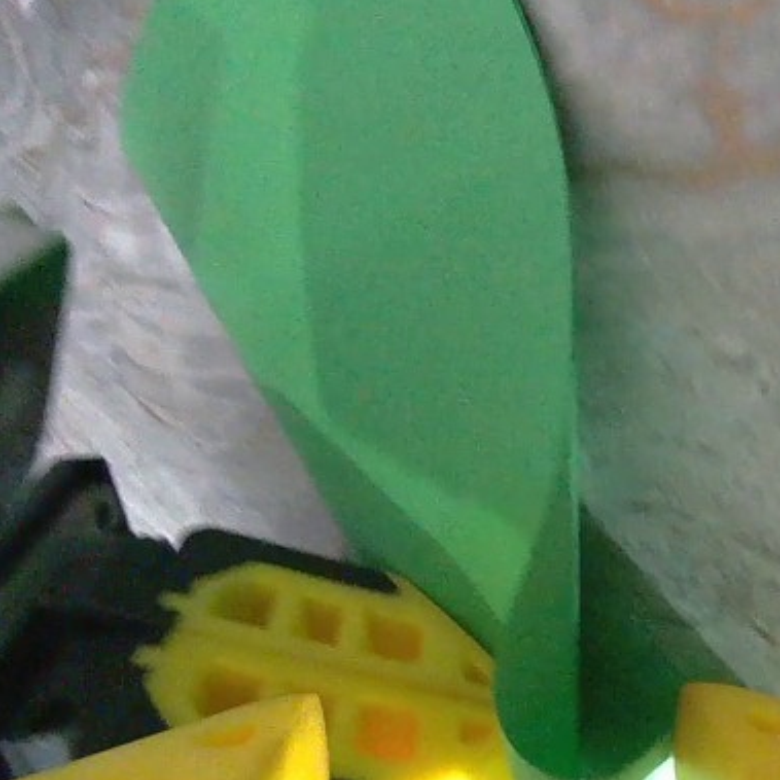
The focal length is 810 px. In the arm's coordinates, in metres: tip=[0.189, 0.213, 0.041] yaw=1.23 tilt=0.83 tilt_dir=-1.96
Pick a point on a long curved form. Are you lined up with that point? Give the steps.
Long curved form: pixel (387, 301)
Spot straight below the gripper: (650, 620)
Gap right in the image ~ -0.049 m
Gap up in the image ~ 0.037 m
Image right, in the arm's axes = (cos(yaw), sin(yaw)) = (cos(1.23), sin(1.23)) = (0.334, 0.942)
Image up, in the arm's axes = (-sin(yaw), cos(yaw)) = (-0.942, 0.334)
Move = gap right * image right + gap up * image up = -0.049 * (0.334, 0.942) + 0.037 * (-0.942, 0.334) = (-0.051, -0.034) m
Target = tip + move = (0.189, 0.213) + (-0.051, -0.034) = (0.138, 0.179) m
Length of the move = sqrt((-0.051)**2 + (-0.034)**2) = 0.061 m
Lined up (within 0.02 m)? 0.061 >= 0.02, so no
